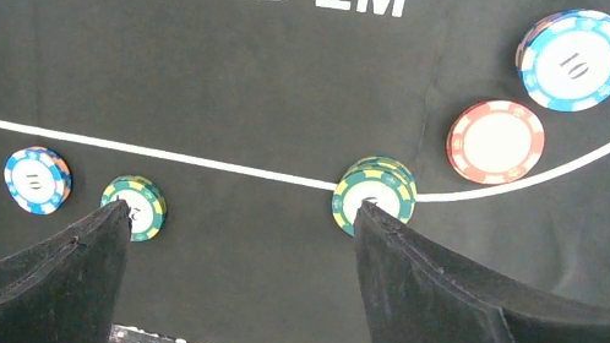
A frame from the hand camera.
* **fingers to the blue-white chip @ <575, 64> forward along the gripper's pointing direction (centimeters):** 7.6
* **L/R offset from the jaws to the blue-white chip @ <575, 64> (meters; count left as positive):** -0.141
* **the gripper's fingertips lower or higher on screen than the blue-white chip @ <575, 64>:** lower
